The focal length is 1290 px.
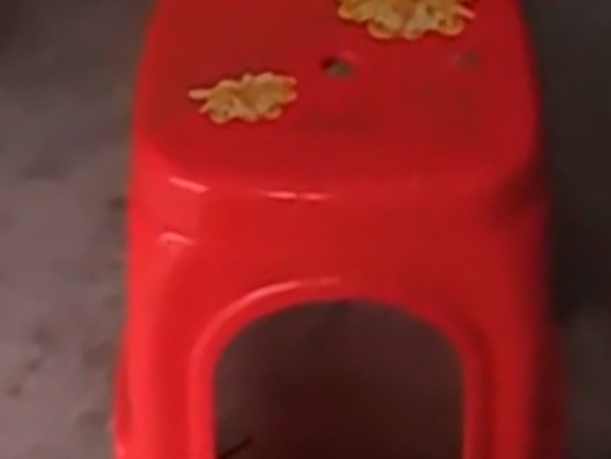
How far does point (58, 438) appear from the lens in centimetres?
124.9

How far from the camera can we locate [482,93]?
0.849m

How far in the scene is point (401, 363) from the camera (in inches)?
48.38

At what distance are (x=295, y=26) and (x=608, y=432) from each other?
52.3cm

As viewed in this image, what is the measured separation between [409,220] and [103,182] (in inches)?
30.88

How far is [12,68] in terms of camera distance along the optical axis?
5.738 feet

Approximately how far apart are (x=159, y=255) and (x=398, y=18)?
0.262 m

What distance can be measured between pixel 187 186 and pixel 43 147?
2.649 ft

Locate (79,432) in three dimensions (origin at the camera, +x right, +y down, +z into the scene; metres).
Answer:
(-0.213, 0.193, 1.245)

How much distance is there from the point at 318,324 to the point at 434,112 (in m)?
0.488

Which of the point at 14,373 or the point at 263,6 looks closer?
the point at 263,6

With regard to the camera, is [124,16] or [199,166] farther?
[124,16]

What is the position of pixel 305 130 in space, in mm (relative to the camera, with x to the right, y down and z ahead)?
(0, -67, 870)

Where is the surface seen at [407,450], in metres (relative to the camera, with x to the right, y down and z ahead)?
(0.101, 0.218, 1.265)

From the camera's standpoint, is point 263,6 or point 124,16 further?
point 124,16

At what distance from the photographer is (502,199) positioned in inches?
31.16

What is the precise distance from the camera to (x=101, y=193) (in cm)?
152.2

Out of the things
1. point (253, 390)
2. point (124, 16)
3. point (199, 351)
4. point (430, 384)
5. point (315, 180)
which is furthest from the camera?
point (124, 16)

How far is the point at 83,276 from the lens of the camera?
4.618 feet

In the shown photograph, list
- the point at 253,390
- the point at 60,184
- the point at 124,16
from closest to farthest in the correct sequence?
the point at 253,390 < the point at 60,184 < the point at 124,16

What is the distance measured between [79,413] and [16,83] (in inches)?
23.81

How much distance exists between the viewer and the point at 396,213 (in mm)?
818

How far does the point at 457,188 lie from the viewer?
794 mm
